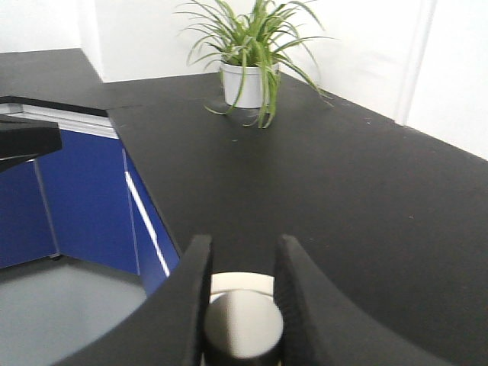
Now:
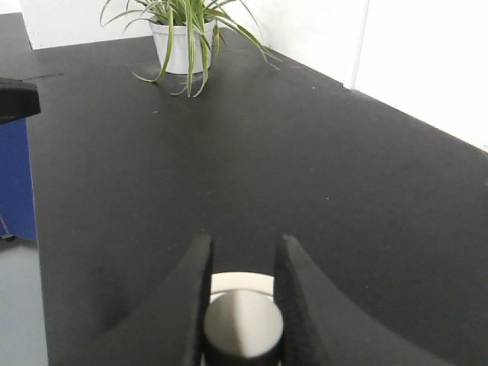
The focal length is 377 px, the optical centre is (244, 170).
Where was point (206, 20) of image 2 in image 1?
[272, 62]
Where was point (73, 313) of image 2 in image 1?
hidden
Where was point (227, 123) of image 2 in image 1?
[302, 152]
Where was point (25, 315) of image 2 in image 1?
[77, 331]
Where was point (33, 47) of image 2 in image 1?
[104, 81]
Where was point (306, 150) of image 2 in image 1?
[380, 176]
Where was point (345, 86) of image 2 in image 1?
[396, 122]
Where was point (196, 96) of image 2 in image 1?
[265, 127]
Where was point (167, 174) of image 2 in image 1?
[265, 192]
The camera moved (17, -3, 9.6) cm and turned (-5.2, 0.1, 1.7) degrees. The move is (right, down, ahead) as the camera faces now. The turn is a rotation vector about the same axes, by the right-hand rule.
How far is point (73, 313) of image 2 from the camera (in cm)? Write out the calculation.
In image 1: hidden, so can't triangulate
Estimated depth ~ 41.8 cm
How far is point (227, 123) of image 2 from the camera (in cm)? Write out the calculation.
In image 1: (302, 152)
Lens distortion: small
Corrected for the turn = (302, 152) rotated by (5.2, -0.1, -1.7) degrees = (301, 116)
Parallax in x = 301 - 227 = 74 px
Pixels from centre = 301 - 244 = 57 px
Depth = (focal length * move right - pixels from centre * move ahead) / parallax = (377 * 17 - 57 * 9.6) / 74 = (6409 - 547.2) / 74 = 5861.8 / 74 = 79.2 cm
